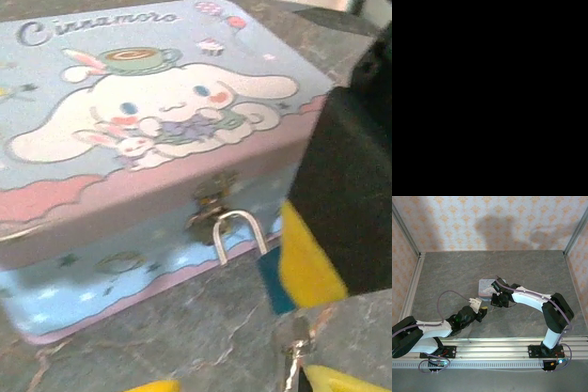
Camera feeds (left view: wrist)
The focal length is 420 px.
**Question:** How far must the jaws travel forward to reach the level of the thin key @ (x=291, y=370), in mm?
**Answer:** 72 millimeters.

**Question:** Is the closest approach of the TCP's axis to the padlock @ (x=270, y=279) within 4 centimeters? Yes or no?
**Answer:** Yes.

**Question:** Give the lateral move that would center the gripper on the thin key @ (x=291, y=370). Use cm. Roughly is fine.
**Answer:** Right 2 centimeters.

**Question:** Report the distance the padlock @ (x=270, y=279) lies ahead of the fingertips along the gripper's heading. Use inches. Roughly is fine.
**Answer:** 3 inches.

